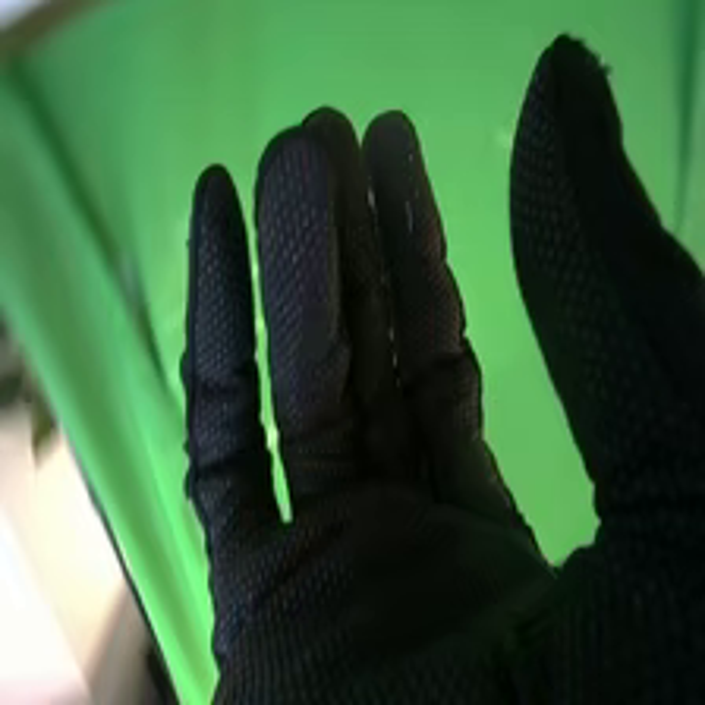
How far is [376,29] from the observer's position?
727mm

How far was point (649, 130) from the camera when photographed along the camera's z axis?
82.6 cm

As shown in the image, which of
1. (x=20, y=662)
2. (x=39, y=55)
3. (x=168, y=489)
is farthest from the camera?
(x=20, y=662)

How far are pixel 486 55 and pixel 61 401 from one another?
3.557ft

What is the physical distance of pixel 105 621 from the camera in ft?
10.14

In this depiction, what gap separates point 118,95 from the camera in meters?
0.73

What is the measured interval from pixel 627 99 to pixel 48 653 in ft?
13.30

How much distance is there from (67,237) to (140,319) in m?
0.17

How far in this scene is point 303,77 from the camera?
734 millimetres

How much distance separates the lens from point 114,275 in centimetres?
80.4

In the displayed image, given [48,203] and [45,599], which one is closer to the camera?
[48,203]

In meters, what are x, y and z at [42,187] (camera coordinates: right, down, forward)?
(-0.659, -0.192, 0.741)

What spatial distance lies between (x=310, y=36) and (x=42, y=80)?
53.7 centimetres

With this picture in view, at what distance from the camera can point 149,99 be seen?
0.73 meters

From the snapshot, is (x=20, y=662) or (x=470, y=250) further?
(x=20, y=662)

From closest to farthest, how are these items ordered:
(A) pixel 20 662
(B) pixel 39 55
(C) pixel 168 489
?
1. (B) pixel 39 55
2. (C) pixel 168 489
3. (A) pixel 20 662

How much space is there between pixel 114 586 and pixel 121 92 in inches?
130.85

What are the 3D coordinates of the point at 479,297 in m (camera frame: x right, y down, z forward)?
(0.306, -0.072, 0.877)

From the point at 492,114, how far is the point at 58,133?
0.92 meters

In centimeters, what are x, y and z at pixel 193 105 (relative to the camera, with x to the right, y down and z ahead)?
(-34.1, -28.8, 74.1)

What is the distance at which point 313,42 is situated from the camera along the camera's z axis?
719mm

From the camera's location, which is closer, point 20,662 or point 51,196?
point 51,196

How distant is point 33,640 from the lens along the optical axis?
109.00 inches
